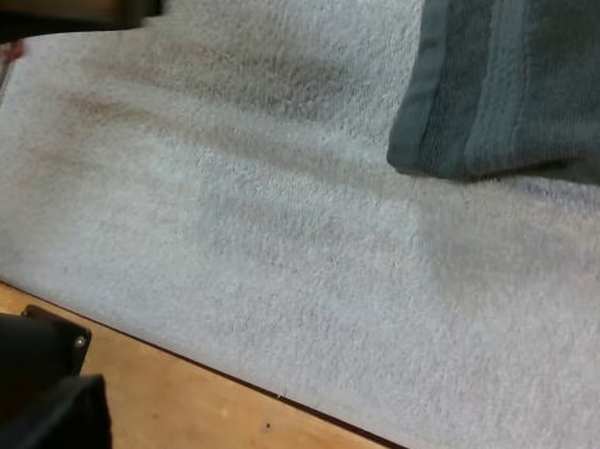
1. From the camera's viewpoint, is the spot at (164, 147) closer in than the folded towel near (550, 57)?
no
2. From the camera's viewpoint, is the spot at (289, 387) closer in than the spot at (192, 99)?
yes
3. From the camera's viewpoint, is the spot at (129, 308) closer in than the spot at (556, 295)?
no
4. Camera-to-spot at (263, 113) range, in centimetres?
Roughly 54.0 centimeters.
